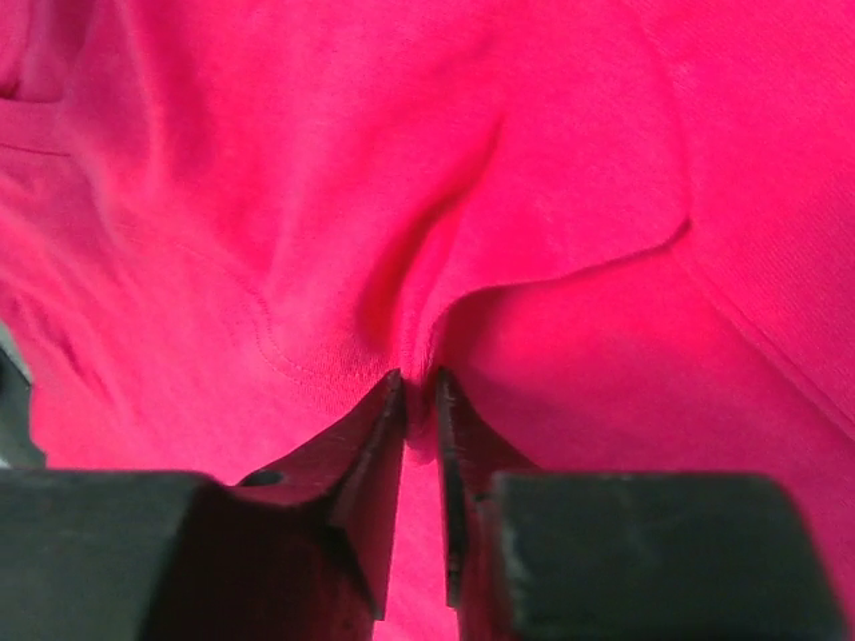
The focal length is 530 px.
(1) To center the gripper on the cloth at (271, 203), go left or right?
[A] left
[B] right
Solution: [A]
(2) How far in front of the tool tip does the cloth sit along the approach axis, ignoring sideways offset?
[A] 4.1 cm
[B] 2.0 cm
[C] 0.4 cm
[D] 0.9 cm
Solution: [A]
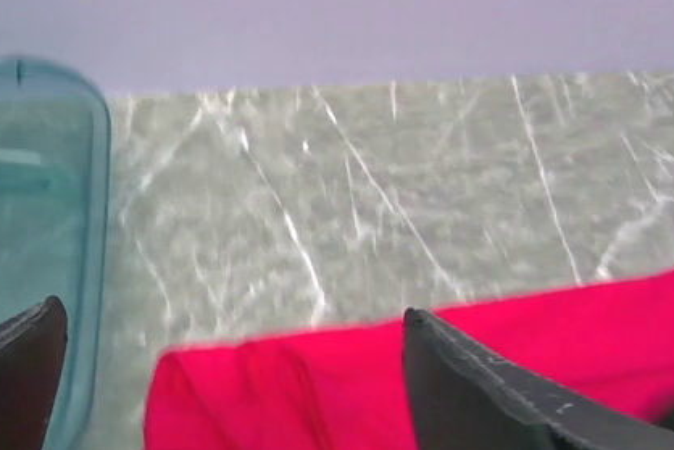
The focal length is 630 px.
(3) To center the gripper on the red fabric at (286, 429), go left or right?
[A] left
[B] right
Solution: [B]
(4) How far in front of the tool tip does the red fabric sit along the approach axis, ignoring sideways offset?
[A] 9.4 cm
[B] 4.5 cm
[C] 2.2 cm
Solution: [A]
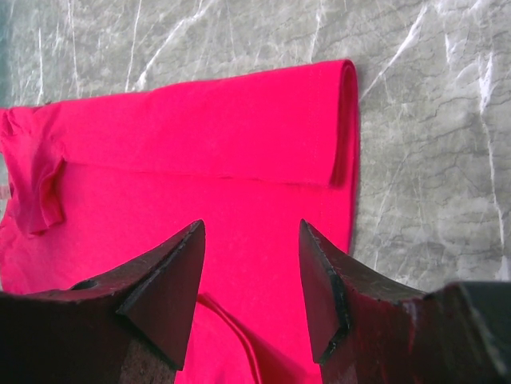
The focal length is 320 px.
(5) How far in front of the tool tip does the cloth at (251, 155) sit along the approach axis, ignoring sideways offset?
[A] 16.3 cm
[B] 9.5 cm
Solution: [B]
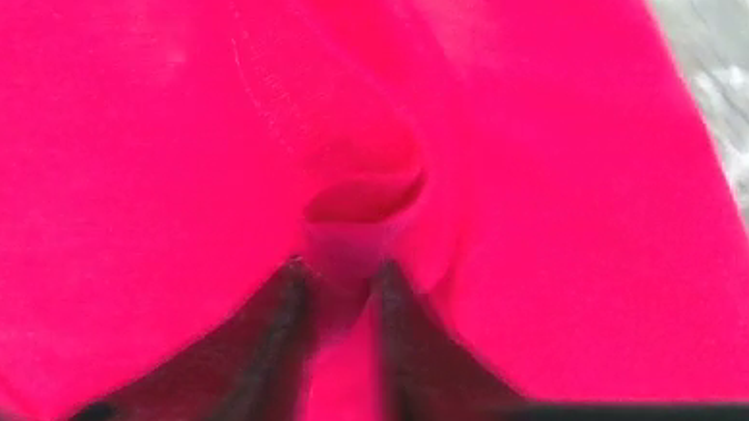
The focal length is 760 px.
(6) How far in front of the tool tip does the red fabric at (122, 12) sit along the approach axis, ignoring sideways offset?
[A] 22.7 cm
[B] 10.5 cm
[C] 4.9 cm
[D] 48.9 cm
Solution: [C]
